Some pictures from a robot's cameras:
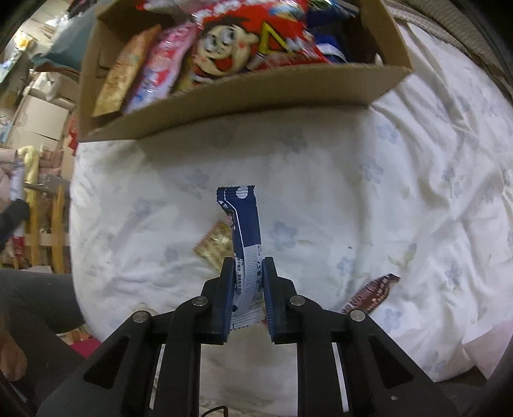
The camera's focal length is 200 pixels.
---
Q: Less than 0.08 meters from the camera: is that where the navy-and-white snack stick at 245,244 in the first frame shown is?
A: no
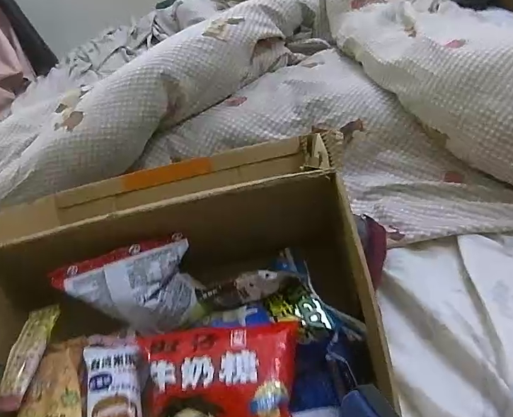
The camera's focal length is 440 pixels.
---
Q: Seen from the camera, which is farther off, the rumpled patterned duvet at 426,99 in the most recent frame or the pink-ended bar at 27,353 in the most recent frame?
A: Of the rumpled patterned duvet at 426,99 in the most recent frame and the pink-ended bar at 27,353 in the most recent frame, the one farther from the camera is the rumpled patterned duvet.
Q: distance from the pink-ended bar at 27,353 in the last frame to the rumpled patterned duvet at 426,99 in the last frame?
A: Measured point to point, the pink-ended bar at 27,353 in the last frame and the rumpled patterned duvet at 426,99 in the last frame are 0.451 meters apart.
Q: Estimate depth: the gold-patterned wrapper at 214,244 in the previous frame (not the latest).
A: The range from the camera to the gold-patterned wrapper at 214,244 in the previous frame (not the latest) is 0.165 meters.
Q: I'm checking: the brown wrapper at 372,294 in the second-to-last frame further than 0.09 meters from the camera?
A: yes
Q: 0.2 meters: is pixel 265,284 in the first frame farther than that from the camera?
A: no
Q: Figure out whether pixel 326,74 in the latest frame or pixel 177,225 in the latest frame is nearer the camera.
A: Between pixel 177,225 in the latest frame and pixel 326,74 in the latest frame, the one closer to the camera is pixel 177,225 in the latest frame.
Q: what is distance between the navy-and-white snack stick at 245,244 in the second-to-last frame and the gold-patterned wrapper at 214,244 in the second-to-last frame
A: Straight-line distance, the navy-and-white snack stick at 245,244 in the second-to-last frame to the gold-patterned wrapper at 214,244 in the second-to-last frame: 0.062 meters.
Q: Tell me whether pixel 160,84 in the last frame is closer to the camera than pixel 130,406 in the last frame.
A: no
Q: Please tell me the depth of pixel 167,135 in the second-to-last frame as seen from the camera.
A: The distance between the lens and pixel 167,135 in the second-to-last frame is 0.200 meters.
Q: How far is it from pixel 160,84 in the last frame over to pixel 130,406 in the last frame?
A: Measured point to point, pixel 160,84 in the last frame and pixel 130,406 in the last frame are 0.397 meters apart.
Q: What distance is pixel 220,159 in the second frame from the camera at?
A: The image puts pixel 220,159 in the second frame at a depth of 0.463 meters.
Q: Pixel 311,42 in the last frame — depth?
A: Pixel 311,42 in the last frame lies at roughly 0.693 meters from the camera.
